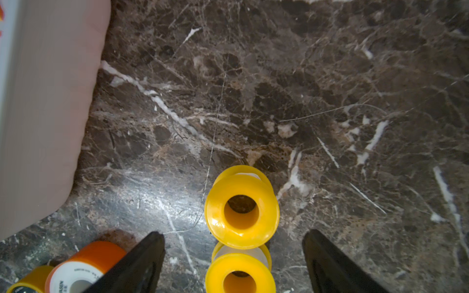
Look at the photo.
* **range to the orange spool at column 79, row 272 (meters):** 0.146
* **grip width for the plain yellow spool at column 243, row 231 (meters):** 0.057
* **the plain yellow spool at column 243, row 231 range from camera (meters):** 0.129
